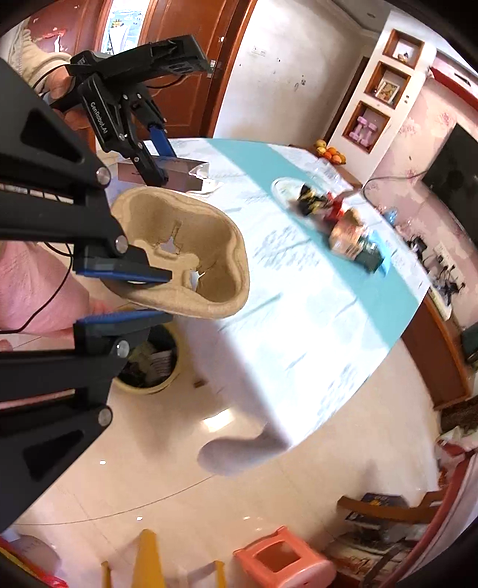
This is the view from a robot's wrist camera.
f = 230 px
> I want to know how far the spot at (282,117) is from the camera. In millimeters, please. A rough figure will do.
2062
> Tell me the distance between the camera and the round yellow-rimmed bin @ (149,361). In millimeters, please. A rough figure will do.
723
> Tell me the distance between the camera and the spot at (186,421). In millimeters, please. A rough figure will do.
710
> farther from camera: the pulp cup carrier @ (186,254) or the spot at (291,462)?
spot at (291,462)
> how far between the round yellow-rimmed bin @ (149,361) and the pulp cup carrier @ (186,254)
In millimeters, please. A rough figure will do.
648
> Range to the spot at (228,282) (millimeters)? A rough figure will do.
152
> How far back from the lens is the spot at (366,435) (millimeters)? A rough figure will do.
798
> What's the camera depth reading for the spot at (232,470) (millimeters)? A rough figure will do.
257
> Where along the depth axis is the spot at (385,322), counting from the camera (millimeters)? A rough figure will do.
301
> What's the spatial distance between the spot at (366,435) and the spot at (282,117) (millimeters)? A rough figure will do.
3158
